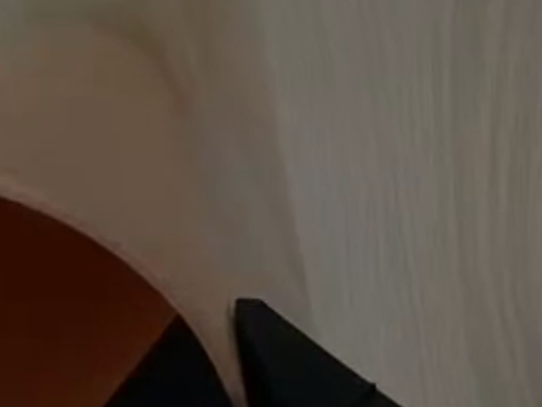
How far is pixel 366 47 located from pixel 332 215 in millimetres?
53

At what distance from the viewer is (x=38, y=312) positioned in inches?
6.35

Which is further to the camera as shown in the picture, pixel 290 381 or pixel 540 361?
pixel 540 361

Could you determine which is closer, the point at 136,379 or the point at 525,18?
the point at 136,379

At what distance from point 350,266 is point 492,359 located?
63 millimetres

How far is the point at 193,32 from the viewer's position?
20.8 cm

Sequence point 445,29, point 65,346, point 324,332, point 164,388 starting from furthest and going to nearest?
point 324,332
point 445,29
point 65,346
point 164,388

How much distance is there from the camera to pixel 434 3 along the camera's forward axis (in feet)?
0.703

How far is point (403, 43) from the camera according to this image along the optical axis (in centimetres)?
21.7

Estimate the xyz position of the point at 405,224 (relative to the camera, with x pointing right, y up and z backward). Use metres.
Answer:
(0.042, -0.007, -0.237)

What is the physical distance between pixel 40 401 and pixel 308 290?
0.117 meters

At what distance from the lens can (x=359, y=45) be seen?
0.216 metres

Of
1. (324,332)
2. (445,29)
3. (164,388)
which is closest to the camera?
(164,388)

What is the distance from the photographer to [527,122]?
9.08 inches

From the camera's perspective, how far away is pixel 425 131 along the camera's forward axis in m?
0.228

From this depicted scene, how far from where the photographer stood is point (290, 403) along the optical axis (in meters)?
0.073

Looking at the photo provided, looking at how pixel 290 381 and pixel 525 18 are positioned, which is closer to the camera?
pixel 290 381

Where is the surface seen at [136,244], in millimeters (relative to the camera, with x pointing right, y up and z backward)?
(-14, -4, -75)

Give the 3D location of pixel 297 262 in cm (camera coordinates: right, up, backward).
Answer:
(0.8, -1.9, -23.7)

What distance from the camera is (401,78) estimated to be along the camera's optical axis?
0.221 meters
